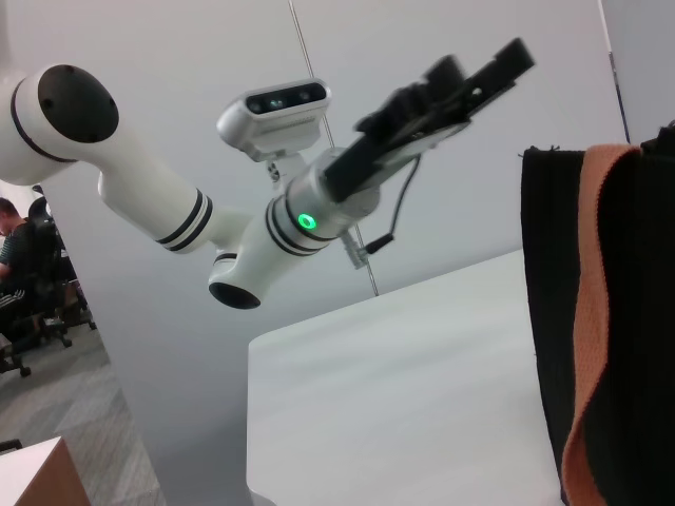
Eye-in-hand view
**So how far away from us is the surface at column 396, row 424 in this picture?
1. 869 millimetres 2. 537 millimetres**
2.

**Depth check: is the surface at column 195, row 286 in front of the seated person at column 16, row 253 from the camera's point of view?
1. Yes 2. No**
1.

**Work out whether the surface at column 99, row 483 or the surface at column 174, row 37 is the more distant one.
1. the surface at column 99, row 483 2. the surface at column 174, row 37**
1.

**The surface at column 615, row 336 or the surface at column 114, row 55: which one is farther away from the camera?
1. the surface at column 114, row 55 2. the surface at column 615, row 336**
1.

